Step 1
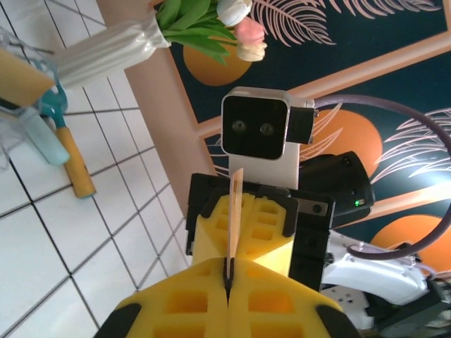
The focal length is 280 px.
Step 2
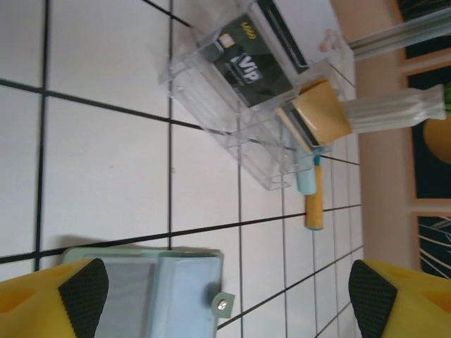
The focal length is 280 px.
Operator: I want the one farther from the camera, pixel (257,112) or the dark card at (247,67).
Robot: pixel (257,112)
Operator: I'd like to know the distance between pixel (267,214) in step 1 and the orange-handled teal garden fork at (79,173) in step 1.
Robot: around 322mm
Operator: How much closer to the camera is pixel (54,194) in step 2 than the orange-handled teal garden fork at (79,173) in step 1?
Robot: 208mm
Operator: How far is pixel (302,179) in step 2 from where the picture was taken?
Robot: around 419mm
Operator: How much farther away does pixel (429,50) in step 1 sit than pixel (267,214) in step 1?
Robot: around 475mm
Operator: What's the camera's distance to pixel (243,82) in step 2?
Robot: around 268mm
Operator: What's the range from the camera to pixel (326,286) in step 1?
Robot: around 448mm
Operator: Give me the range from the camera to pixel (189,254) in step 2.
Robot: around 248mm
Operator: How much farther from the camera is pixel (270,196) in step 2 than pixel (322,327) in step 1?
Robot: 313mm
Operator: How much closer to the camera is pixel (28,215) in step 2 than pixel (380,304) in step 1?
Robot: 250mm
